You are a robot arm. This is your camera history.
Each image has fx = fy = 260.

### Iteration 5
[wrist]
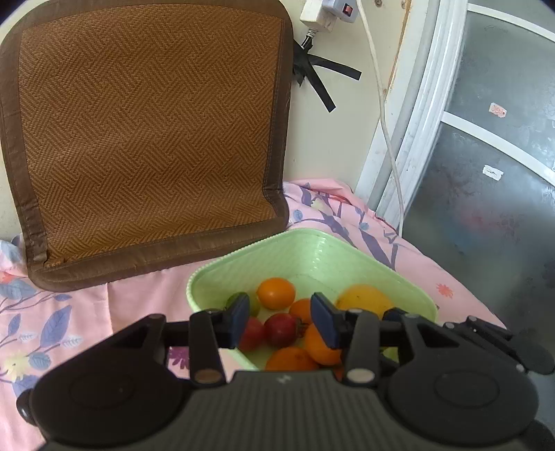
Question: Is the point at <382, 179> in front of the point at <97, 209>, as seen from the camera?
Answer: no

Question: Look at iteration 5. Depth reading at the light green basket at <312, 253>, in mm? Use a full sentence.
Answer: The camera sees the light green basket at <312, 253> at a depth of 281 mm.


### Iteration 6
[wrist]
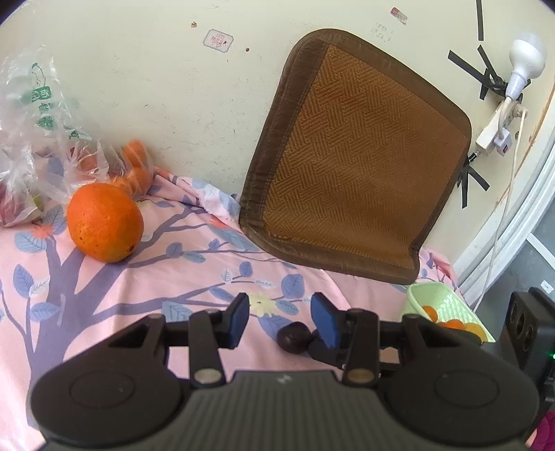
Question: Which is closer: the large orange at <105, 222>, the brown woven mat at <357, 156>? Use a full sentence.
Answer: Comparing how far the large orange at <105, 222> and the brown woven mat at <357, 156> are from the camera, the nearer is the large orange.

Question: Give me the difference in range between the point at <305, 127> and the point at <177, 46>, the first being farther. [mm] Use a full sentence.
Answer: The distance from the camera to the point at <305, 127> minus the distance to the point at <177, 46> comes out to 94 mm.

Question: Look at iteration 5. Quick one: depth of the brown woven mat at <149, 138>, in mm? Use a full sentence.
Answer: The distance between the lens and the brown woven mat at <149, 138> is 252 mm.

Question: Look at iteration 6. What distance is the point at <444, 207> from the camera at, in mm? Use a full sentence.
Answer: The camera is separated from the point at <444, 207> by 495 mm.

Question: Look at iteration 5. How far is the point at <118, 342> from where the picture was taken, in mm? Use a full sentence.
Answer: Measured from the camera, the point at <118, 342> is 69 mm away.

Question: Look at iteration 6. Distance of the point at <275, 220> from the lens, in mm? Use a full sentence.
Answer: The point at <275, 220> has a depth from the camera of 387 mm.

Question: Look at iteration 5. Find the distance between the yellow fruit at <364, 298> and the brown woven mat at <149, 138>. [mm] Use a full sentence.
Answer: Taking depth into account, the yellow fruit at <364, 298> and the brown woven mat at <149, 138> are 276 mm apart.

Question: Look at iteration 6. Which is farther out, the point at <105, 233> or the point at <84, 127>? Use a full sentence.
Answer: When the point at <105, 233> and the point at <84, 127> are compared by camera distance, the farther is the point at <84, 127>.

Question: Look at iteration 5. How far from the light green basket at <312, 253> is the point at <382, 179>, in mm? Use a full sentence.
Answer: The distance separating the point at <382, 179> and the light green basket at <312, 253> is roughly 350 mm.

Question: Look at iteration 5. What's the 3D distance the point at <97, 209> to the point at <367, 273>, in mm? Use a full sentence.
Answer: A string stretched from the point at <97, 209> to the point at <367, 273> would measure 321 mm.

